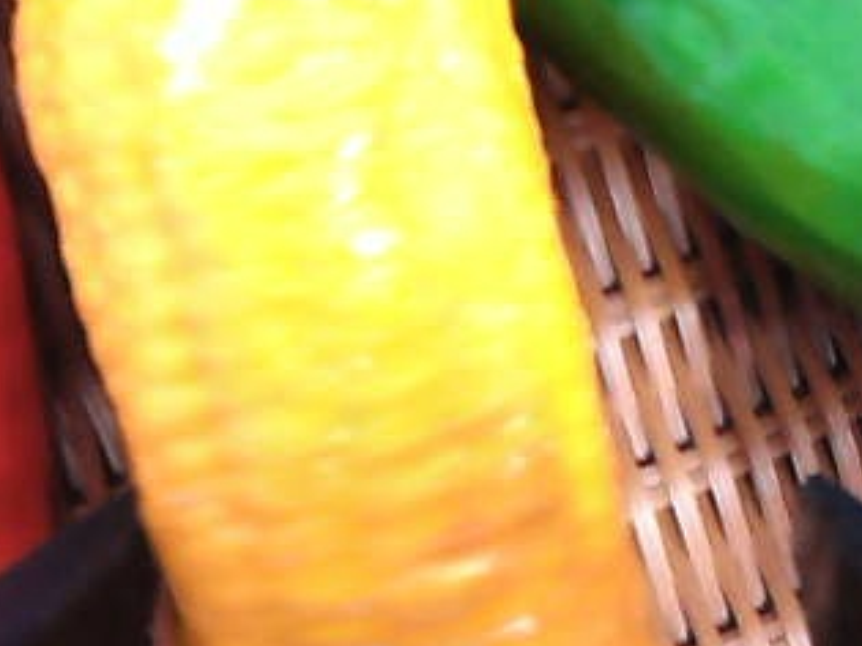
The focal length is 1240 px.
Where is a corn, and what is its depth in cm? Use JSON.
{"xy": [275, 78], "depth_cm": 10.5}
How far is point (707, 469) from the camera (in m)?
0.16
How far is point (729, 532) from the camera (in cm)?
16.0
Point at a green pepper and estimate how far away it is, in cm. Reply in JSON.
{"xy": [857, 121], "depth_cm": 12.6}
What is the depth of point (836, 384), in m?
0.16
